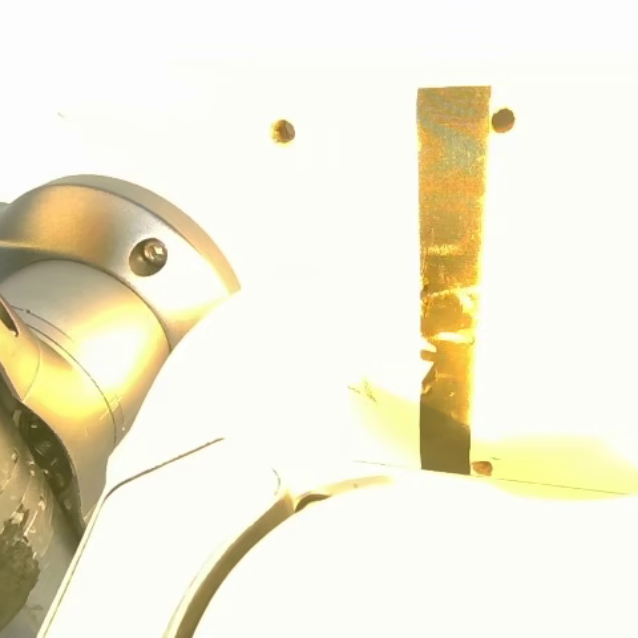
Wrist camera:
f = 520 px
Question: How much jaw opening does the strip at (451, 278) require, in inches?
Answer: 0.8 in

